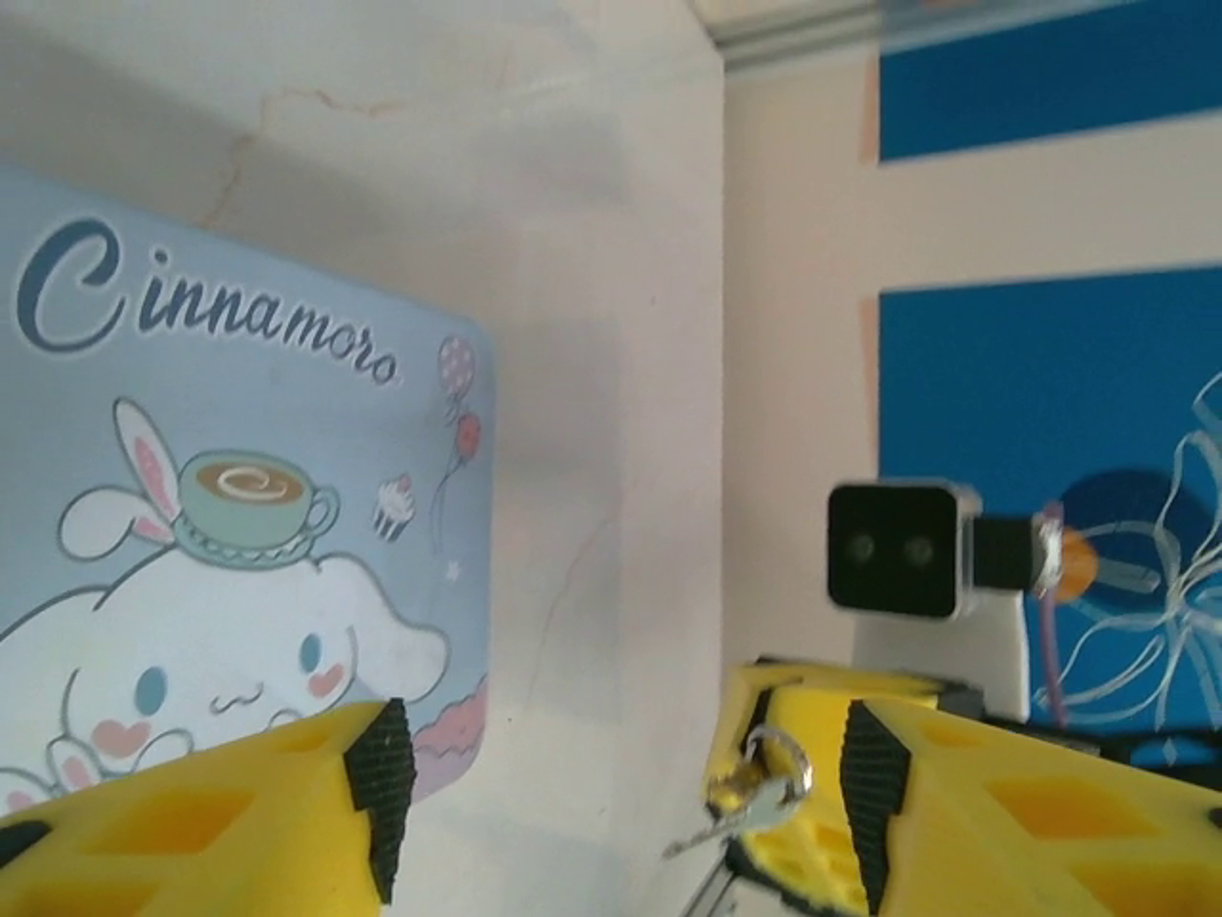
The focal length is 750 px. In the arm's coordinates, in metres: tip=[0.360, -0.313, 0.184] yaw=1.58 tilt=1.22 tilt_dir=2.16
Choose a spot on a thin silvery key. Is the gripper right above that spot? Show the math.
Thin silvery key: pixel (749, 812)
Spot straight below the gripper: (162, 672)
Gap right in the image ≈ 0.070 m
Gap up in the image ≈ -0.036 m
Image right, in the arm's axes = (cos(yaw), sin(yaw)) = (cos(1.58), sin(1.58)) = (-0.009, 1.000)
Image up, in the arm's axes = (-sin(yaw), cos(yaw)) = (-1.000, -0.009)
Move = gap right × image right + gap up × image up = 0.070 × (-0.009, 1.000) + (-0.036) × (-1.000, -0.009) = (0.035, 0.070) m
Target = tip + move = (0.360, -0.313) + (0.035, 0.070) = (0.395, -0.243) m
Length of the move = √(0.035² + 0.070²) = 0.078 m
Lined up (within 0.02 m)? 0.078 ≥ 0.02, so no
